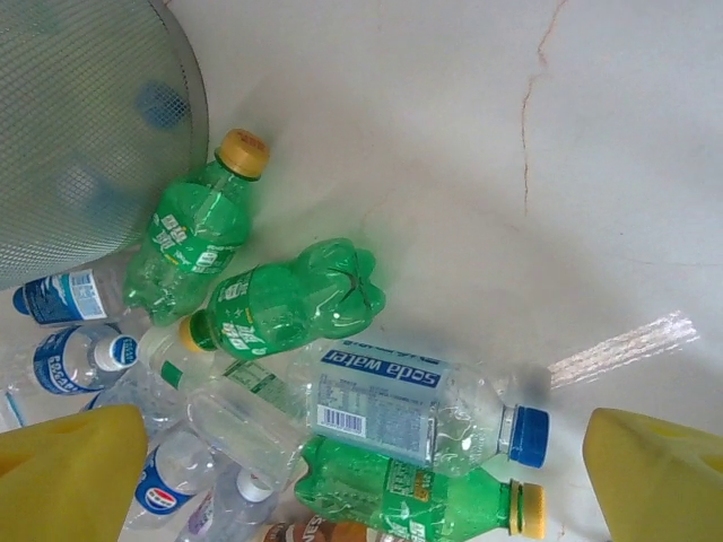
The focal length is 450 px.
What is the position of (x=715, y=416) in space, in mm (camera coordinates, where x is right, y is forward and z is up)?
(195, 240, -79)

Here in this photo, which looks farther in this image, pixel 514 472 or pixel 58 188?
pixel 514 472

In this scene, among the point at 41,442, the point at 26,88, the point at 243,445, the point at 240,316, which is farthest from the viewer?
the point at 243,445

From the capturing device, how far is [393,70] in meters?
0.263

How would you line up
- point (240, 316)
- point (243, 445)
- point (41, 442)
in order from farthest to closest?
point (243, 445) > point (240, 316) > point (41, 442)

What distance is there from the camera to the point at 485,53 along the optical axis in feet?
0.790

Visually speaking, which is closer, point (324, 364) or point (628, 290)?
point (628, 290)

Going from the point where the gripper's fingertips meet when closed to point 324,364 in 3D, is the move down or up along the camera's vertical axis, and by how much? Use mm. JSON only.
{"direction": "down", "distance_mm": 26}

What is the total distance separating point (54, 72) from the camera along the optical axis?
22.0 cm

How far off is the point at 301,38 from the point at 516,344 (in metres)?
0.236

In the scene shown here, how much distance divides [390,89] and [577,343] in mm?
188

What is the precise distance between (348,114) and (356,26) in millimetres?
51

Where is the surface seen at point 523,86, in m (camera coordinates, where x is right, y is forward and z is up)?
(0.088, 0.237, 0.099)

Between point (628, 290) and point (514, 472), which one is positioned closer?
point (628, 290)

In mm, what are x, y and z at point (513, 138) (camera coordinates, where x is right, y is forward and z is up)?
(86, 246, 74)

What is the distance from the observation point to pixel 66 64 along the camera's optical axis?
0.225 m

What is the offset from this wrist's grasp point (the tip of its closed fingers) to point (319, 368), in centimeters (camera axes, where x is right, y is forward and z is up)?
(-2.7, 18.8, -2.8)

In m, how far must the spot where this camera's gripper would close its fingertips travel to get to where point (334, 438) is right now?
0.207

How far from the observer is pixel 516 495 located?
0.269 metres

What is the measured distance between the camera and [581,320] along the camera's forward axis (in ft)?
0.839

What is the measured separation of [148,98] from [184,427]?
26.7 cm

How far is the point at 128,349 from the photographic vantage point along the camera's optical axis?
0.390 m

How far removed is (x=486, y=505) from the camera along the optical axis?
269 mm

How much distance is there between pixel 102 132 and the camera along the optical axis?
9.69 inches

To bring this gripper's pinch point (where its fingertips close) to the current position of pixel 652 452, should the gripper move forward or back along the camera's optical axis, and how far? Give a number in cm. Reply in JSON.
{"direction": "back", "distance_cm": 2.0}

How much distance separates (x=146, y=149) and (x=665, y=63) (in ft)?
0.950

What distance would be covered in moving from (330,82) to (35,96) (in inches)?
6.21
